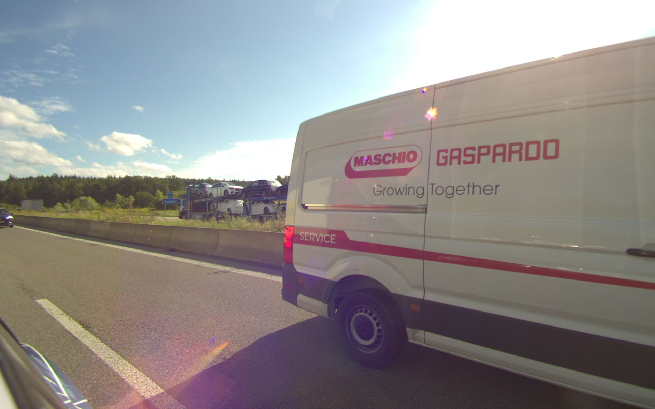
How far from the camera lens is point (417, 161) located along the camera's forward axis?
2.92 m

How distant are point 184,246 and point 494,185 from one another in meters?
11.8

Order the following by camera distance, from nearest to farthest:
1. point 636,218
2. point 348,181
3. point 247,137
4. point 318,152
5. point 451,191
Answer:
point 636,218 < point 451,191 < point 348,181 < point 318,152 < point 247,137

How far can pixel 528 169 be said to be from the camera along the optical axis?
2.38 m

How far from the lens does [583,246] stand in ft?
7.02

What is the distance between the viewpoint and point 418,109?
297cm

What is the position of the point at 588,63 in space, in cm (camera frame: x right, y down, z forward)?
(168, -85, 214)

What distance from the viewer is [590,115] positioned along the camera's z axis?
7.15 ft

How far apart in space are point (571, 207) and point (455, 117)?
1037 mm

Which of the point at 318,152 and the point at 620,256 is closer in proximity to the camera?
the point at 620,256

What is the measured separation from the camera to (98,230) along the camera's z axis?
19375mm

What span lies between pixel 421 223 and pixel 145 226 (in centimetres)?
1529

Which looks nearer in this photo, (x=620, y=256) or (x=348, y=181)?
(x=620, y=256)

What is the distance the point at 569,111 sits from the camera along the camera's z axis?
7.42 feet

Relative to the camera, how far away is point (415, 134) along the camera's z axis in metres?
2.98

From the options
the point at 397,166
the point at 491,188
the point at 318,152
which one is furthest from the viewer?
the point at 318,152

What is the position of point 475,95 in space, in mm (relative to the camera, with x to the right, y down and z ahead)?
(1214, -828, 2697)

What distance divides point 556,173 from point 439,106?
3.36 ft

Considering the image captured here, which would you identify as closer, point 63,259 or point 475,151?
point 475,151

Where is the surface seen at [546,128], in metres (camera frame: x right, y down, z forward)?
(1.54, -0.50, 2.35)

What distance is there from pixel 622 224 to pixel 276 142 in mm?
3306

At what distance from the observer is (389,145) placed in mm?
3133

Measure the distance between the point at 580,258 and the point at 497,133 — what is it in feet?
3.24
